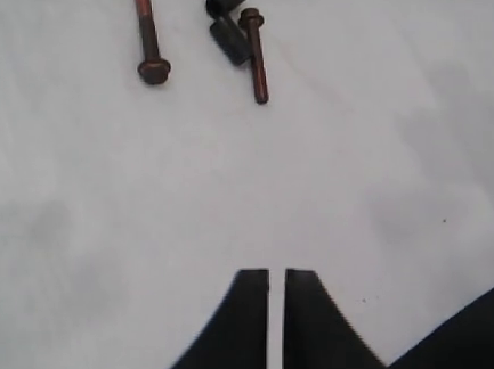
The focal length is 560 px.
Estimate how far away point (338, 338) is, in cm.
8.7
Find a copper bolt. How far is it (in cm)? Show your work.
Position in the image: (251, 19)
Edges: (250, 8), (256, 100)
Size in pixels = √((256 - 250)² + (100 - 8)²) = 92 px
True size ≈ 7.1 cm
Depth = focal length × true size / size in pixels = 560 × 7.1 / 92 = 43.2 cm
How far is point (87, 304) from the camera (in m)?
0.28
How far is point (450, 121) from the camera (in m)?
0.56
